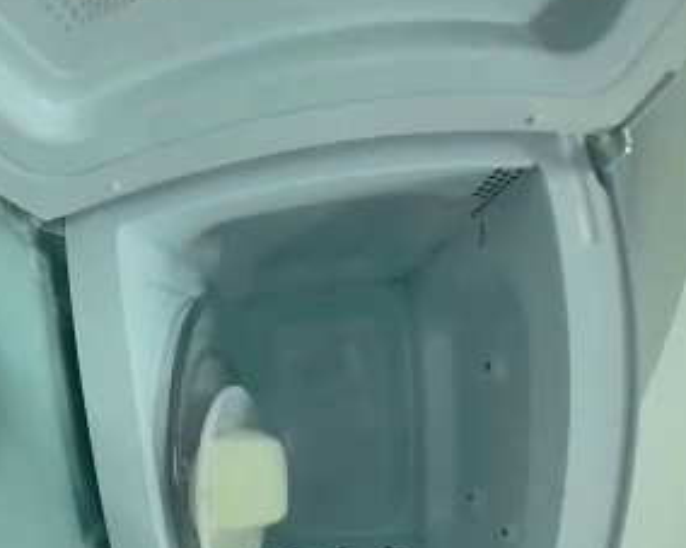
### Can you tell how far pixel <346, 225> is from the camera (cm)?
around 21.5 cm

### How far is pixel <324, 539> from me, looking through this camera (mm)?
around 336 mm

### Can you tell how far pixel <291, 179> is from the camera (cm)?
around 15.0 cm

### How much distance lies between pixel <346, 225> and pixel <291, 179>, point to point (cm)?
around 6.9 cm

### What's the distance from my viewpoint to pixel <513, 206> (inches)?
around 6.8 in

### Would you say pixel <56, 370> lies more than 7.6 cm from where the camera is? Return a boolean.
true

